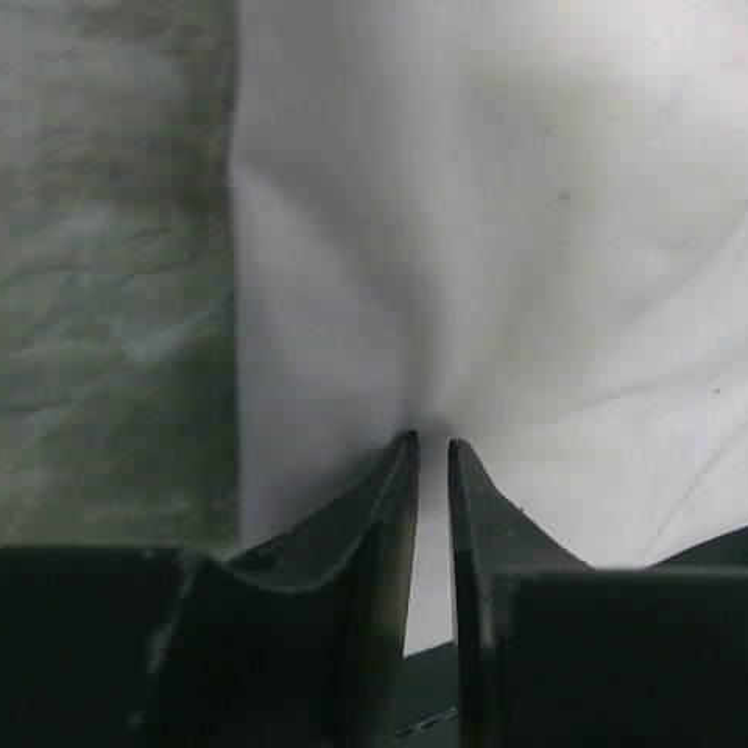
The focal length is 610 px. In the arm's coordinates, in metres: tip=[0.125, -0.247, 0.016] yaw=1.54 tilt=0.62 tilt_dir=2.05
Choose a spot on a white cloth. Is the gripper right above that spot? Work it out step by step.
White cloth: at (588, 237)
Where the gripper would land: (424, 442)
Error right in the image ≈ 0.043 m
Error up in the image ≈ 0.046 m
Image right, in the arm's axes = (cos(yaw), sin(yaw)) = (cos(1.54), sin(1.54)) = (0.031, 1.000)
Image up, in the arm's axes = (-sin(yaw), cos(yaw)) = (-1.000, 0.031)
Move = error right * image right + error up * image up = 0.043 * (0.031, 1.000) + 0.046 * (-1.000, 0.031) = (-0.045, 0.044) m
New position = tip + move = (0.125, -0.247) + (-0.045, 0.044) = (0.080, -0.203) m
Distance to move = sqrt((-0.045)^2 + 0.044^2) = 0.063 m
Lined up (within 0.02 m)? 0.063 >= 0.02, so no
